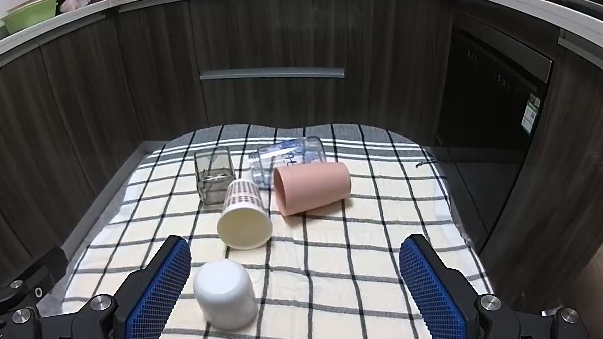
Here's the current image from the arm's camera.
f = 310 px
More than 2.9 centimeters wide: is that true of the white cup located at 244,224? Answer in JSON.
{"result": true}

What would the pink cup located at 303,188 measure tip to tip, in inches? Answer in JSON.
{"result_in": 4.6}

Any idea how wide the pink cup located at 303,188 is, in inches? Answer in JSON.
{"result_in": 2.6}

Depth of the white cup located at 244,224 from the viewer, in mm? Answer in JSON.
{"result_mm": 395}

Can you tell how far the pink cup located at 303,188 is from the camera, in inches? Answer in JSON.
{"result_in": 17.1}

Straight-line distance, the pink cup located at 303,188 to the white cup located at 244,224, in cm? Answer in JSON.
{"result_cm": 9.8}

